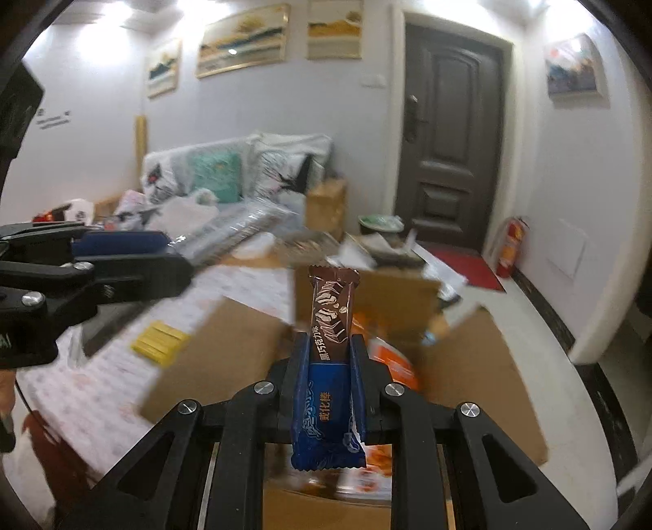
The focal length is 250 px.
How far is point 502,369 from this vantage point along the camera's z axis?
0.448ft

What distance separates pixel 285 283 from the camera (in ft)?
1.743

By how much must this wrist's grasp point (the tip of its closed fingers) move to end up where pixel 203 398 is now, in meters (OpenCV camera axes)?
(-0.087, 0.049, 0.020)

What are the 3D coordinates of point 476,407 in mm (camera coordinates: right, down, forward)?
(49, 42, 62)

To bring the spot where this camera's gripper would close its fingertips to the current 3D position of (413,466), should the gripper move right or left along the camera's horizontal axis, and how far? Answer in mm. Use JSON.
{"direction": "right", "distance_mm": 20}

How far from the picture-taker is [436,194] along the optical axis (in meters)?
1.845

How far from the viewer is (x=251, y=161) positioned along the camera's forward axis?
1600 mm

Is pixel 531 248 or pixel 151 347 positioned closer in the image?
pixel 151 347

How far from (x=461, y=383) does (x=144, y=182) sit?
2496 millimetres

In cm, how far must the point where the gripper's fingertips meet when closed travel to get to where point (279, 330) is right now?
11.1

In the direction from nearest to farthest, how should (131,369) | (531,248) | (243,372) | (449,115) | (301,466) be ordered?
(301,466) < (243,372) < (131,369) < (531,248) < (449,115)

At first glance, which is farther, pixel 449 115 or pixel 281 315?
pixel 449 115

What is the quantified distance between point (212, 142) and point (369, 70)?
1326mm

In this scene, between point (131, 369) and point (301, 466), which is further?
point (131, 369)

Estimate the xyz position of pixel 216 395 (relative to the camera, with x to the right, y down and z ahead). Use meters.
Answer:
(-0.078, 0.085, 0.155)

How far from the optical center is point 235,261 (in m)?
0.612

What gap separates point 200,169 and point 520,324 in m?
2.388

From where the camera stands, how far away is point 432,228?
1.984 metres

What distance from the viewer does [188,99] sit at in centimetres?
151.3

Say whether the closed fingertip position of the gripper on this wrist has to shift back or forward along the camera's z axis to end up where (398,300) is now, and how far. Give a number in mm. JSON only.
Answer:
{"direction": "forward", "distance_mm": 78}

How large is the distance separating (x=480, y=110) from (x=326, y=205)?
165.6 centimetres

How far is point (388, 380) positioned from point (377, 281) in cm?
12.4

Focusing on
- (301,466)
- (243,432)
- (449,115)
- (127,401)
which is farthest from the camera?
(449,115)

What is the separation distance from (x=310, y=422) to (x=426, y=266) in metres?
0.470

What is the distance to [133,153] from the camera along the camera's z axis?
5.526 feet

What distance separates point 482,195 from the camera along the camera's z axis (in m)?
1.752

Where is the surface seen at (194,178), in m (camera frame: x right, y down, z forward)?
(-0.995, -0.759, 1.630)
